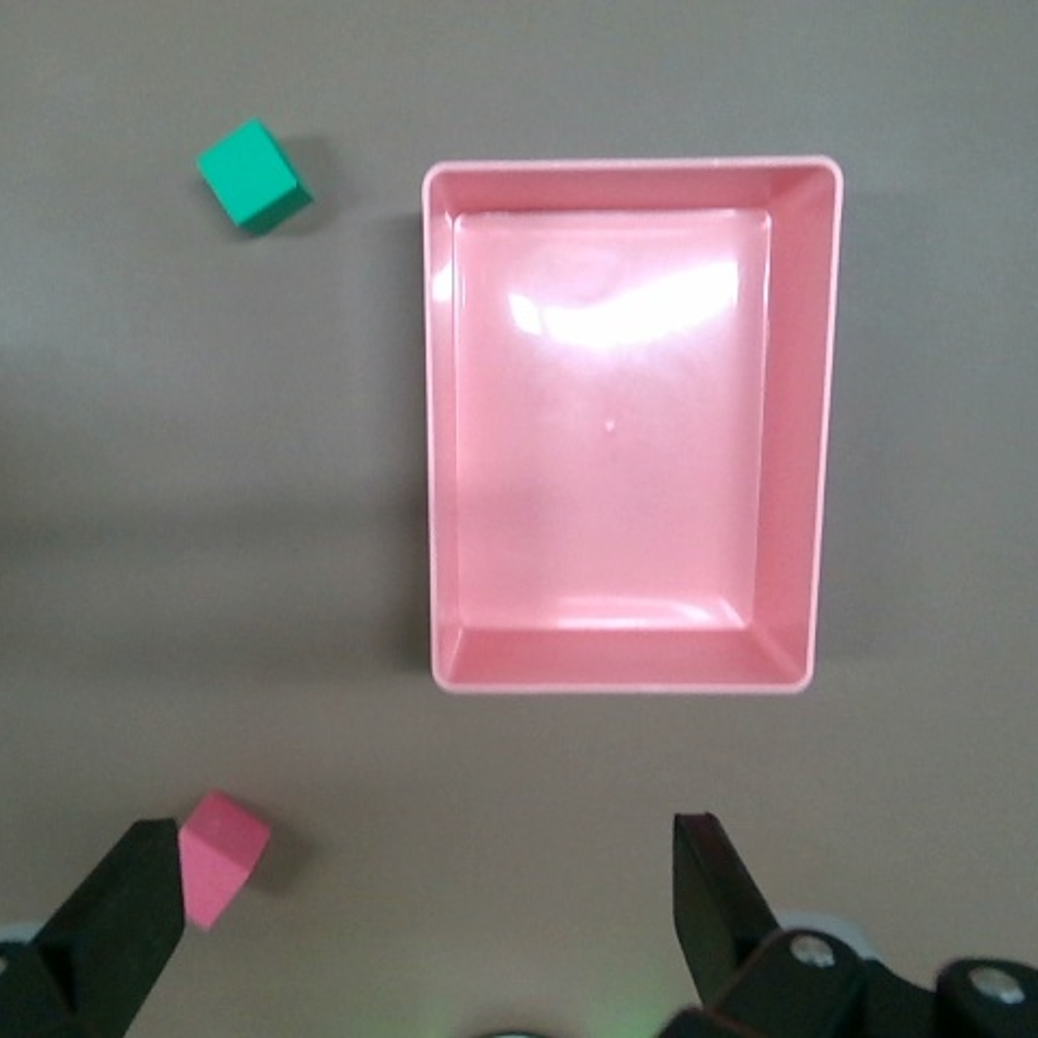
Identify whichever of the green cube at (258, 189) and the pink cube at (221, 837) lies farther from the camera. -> pink cube
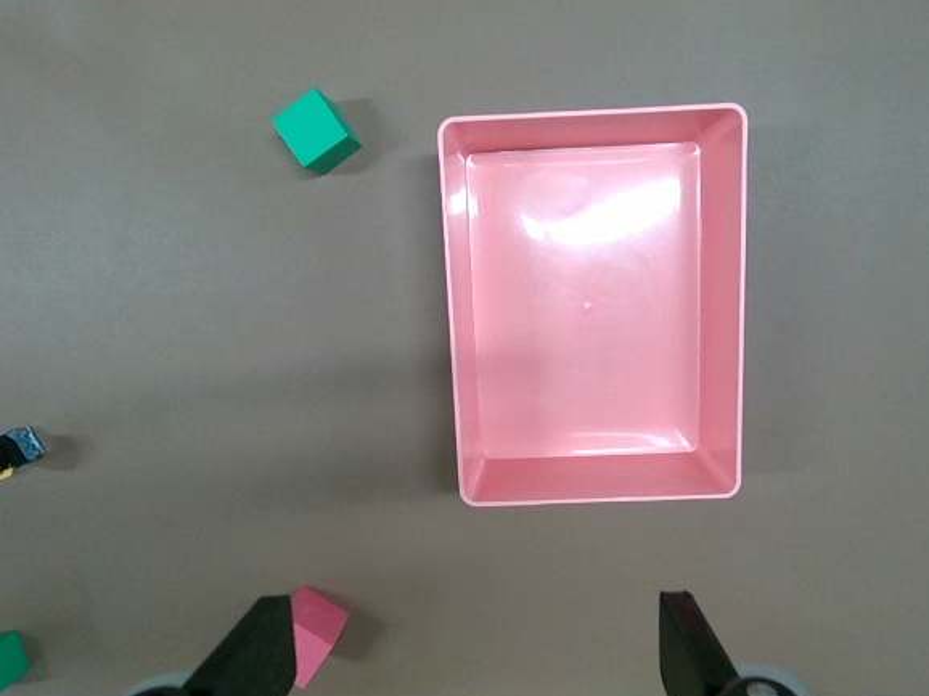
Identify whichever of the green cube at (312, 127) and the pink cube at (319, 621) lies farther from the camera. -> pink cube
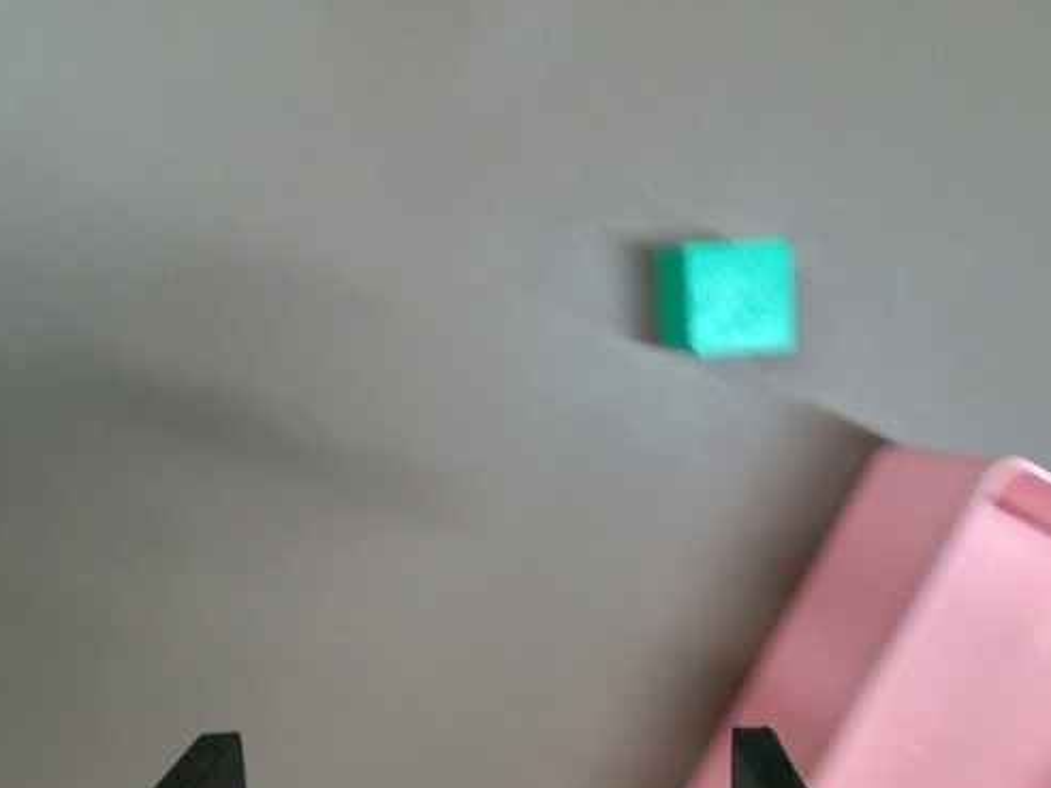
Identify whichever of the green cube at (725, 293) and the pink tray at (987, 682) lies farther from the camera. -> pink tray
